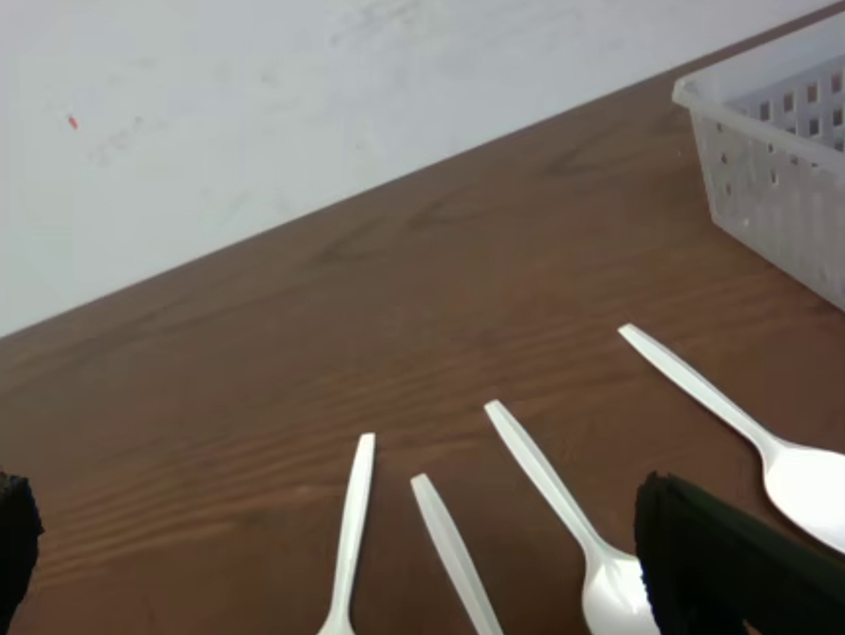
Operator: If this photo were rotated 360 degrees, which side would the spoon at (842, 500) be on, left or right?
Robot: right
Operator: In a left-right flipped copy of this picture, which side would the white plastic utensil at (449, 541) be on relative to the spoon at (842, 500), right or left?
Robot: right
